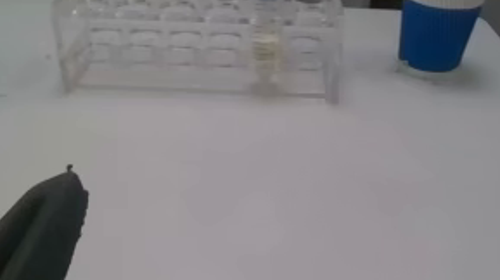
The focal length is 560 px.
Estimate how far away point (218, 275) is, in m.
0.322
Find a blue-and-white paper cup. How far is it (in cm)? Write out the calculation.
Pixel: (442, 6)
Endpoints: (404, 4), (472, 28)
Apparent size = √((472 - 404)² + (28 - 4)²) = 72 px
Actual size ≈ 6.4 cm
Depth = focal length × actual size / apparent size = 560 × 6.4 / 72 = 49.8 cm
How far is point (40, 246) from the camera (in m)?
0.098
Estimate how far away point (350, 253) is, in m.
0.339
